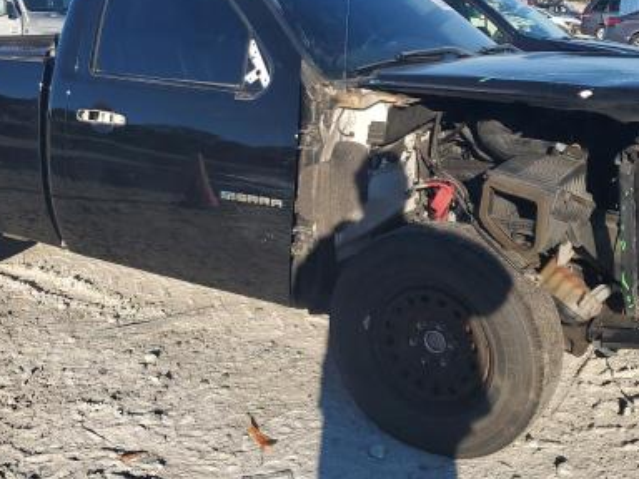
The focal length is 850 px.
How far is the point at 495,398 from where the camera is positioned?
10.3 feet

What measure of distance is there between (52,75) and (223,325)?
154 centimetres

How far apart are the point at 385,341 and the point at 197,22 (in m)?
1.60

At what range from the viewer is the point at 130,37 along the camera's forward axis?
3.86m

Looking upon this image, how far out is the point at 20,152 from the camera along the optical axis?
13.9 feet

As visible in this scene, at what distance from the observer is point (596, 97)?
2.82 m

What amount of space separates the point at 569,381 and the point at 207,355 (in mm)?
1714

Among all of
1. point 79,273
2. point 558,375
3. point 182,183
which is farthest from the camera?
point 79,273

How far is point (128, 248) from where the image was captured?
4046mm

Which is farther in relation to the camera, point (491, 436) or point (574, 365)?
point (574, 365)

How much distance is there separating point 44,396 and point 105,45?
1603 mm

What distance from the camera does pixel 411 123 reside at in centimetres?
356

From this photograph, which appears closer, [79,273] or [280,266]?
[280,266]

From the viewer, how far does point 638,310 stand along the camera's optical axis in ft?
10.7

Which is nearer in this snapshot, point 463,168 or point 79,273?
point 463,168

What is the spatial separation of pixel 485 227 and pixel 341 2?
1.29 metres

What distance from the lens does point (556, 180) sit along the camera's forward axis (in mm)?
3169

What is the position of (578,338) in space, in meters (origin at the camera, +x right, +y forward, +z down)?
(1.02, 3.37, 0.39)

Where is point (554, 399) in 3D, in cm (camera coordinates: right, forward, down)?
(103, 375, 70)

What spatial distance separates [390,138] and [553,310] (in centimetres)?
94

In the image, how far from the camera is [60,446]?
3377 millimetres

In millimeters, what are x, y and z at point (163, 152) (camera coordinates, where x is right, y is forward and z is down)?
(-677, 3707, -381)

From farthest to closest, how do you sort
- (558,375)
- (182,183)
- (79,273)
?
(79,273), (182,183), (558,375)
